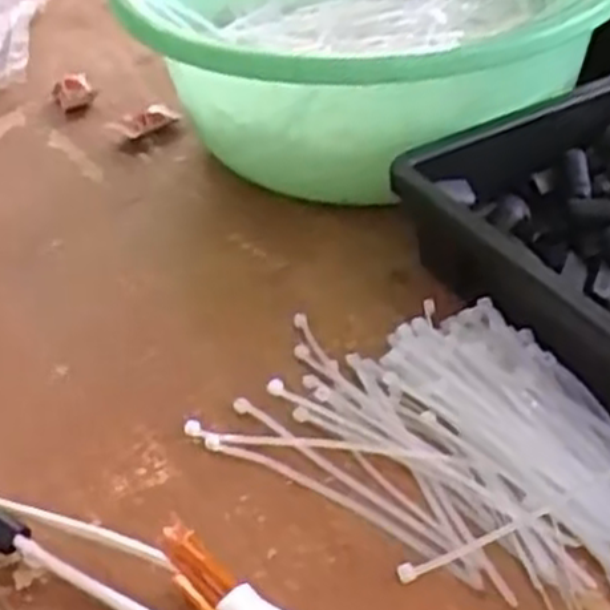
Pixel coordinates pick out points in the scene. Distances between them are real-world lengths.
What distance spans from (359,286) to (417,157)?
77mm

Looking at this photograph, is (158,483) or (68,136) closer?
(158,483)

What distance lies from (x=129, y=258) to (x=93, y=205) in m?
0.06

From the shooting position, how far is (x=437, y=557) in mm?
405

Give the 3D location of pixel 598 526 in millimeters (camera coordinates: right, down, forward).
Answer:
(118, 89, 401)

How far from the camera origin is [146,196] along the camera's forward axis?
0.66 metres

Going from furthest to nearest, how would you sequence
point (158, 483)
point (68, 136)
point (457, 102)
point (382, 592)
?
point (68, 136) → point (457, 102) → point (158, 483) → point (382, 592)

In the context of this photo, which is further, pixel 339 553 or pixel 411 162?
pixel 411 162

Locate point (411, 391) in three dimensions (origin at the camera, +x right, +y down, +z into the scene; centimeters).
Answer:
(5.0, 4.1, 47.6)

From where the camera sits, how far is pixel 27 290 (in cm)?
57.6

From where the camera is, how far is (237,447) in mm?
468

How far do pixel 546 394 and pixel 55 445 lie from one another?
23.1cm

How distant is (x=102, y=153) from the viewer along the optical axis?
693 mm

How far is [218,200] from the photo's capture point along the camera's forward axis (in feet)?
2.10

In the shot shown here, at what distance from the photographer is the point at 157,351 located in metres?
0.52

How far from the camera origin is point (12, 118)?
0.74 metres

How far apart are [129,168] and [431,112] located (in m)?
0.23

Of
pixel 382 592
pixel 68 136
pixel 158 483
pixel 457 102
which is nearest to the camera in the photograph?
pixel 382 592

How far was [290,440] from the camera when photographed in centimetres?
46.4

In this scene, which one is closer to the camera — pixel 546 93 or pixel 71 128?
pixel 546 93

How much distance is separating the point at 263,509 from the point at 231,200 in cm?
25.1

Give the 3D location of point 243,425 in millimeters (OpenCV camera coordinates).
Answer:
(-29, 57, 479)

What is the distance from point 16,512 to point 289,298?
196 mm
